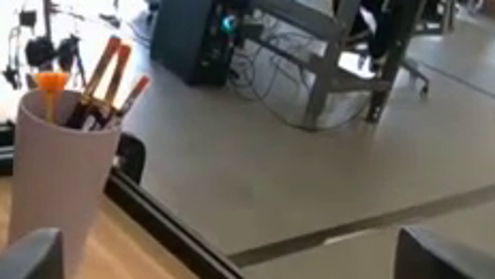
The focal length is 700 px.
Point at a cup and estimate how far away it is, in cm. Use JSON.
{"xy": [63, 157], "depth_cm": 48.1}
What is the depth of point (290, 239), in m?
2.402
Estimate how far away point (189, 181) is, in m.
2.641
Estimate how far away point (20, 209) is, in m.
0.513
